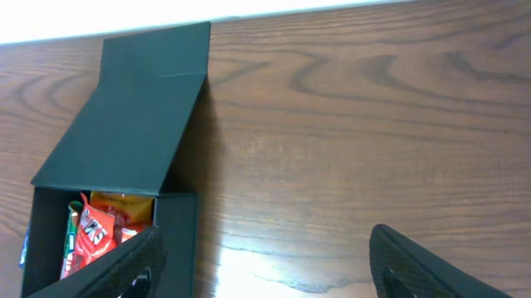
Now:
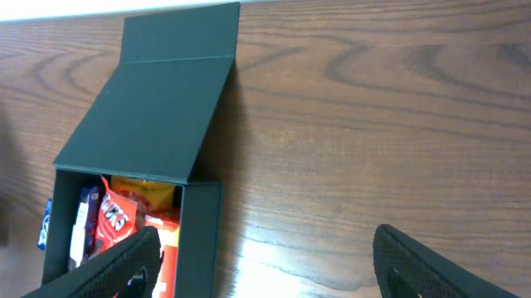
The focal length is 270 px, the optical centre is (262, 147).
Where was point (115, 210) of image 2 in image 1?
[94, 225]
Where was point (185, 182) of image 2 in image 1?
[157, 194]
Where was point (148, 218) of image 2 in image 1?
[124, 230]
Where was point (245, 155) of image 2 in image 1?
[219, 165]
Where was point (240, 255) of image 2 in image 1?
[217, 263]
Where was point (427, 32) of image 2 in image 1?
[381, 44]
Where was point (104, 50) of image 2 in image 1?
[84, 70]
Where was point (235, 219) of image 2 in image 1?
[211, 228]
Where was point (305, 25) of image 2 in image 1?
[271, 41]
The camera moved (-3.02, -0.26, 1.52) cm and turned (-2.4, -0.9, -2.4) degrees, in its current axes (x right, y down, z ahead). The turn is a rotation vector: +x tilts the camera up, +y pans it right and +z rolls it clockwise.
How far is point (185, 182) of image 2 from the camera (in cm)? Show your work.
Match in image 1: (157, 194)
Lens distortion: small
With the camera's turn undone = (157, 194) rotated by (2.4, 0.9, 2.4) degrees = (161, 178)
Parallax in x = 161 - 185 = -24 px
Pixels from centre = 161 - 262 = -101 px
Depth = (focal length · move right - pixels from centre · move ahead) / parallax = (270 · (-3.02) - (-101) · 1.52) / (-24) = (-815.4 - (-153.52)) / (-24) = -661.88 / (-24) = 27.6 cm
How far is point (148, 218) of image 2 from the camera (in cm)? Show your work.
Match in image 1: (124, 230)
Lens distortion: small
With the camera's turn undone = (124, 230) rotated by (2.4, 0.9, 2.4) degrees = (128, 212)
Parallax in x = 128 - 148 = -20 px
Pixels from centre = 128 - 262 = -134 px
Depth = (focal length · move right - pixels from centre · move ahead) / parallax = (270 · (-3.02) - (-134) · 1.52) / (-20) = (-815.4 - (-203.68)) / (-20) = -611.72 / (-20) = 30.6 cm
